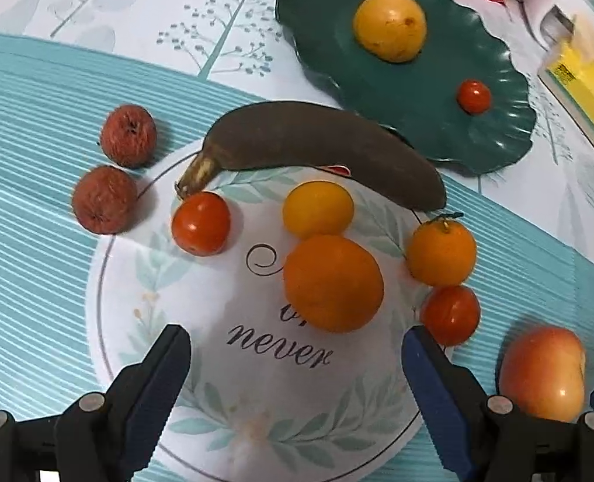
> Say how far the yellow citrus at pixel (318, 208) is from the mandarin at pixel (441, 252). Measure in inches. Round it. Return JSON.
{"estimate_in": 3}
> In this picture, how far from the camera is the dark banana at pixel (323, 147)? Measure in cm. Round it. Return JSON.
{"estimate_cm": 18}
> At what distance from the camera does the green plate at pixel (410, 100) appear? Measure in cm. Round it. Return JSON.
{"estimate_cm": 24}
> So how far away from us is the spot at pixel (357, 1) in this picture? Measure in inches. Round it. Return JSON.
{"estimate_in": 10}
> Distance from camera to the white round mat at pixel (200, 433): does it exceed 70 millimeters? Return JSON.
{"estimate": true}
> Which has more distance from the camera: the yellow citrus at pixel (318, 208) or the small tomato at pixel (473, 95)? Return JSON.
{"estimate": "small tomato"}
